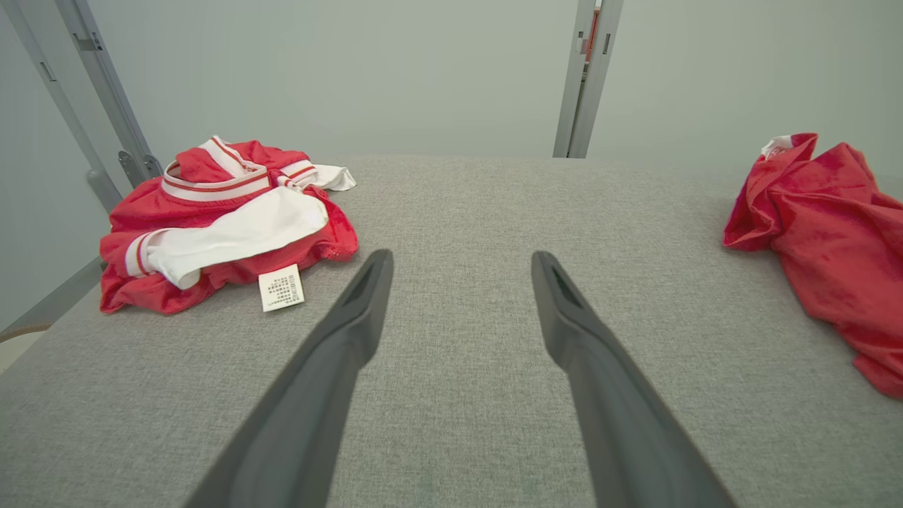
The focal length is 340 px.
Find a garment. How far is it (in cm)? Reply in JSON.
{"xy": [236, 217], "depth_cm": 25.8}
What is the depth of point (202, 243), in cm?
24.2
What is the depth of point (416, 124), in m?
0.75
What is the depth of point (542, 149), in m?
0.77
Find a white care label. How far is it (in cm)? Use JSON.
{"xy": [280, 283], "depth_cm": 24.1}
